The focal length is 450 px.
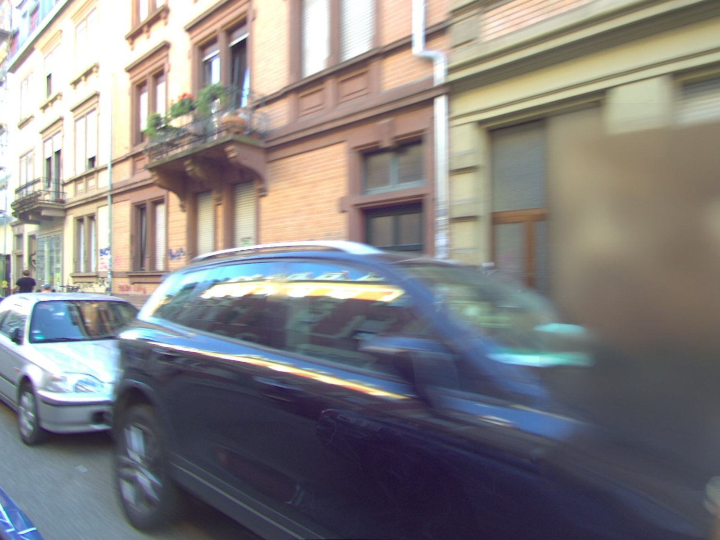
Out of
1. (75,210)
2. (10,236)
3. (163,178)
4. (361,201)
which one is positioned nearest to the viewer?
(361,201)

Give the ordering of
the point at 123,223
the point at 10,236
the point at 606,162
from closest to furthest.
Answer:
the point at 606,162 < the point at 123,223 < the point at 10,236

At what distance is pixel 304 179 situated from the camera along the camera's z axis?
8265 millimetres

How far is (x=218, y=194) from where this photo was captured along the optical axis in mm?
9876

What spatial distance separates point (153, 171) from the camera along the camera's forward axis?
33.7 feet

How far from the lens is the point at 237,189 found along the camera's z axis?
9824mm

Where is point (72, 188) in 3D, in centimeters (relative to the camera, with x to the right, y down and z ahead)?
(-1027, -281, 1573)

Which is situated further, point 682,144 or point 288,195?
point 288,195

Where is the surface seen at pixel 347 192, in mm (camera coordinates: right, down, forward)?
(-220, -1264, 7570)

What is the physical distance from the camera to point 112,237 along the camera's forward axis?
13604 mm

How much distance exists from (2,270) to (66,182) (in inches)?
411

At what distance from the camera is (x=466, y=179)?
20.4ft

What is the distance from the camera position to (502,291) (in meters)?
1.93

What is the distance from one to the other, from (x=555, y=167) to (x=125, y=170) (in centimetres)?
1192

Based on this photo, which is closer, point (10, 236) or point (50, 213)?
point (50, 213)

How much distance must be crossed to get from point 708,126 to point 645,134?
579 millimetres

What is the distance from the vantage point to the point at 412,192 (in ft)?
21.9

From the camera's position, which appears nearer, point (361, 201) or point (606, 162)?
point (606, 162)

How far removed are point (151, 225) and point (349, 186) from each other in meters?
7.23

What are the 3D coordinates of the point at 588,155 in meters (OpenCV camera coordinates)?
(2.77, -1.35, 5.52)

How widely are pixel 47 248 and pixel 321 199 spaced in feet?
53.7

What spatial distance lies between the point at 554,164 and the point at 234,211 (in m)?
6.65

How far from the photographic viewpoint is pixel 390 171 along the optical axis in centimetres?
833
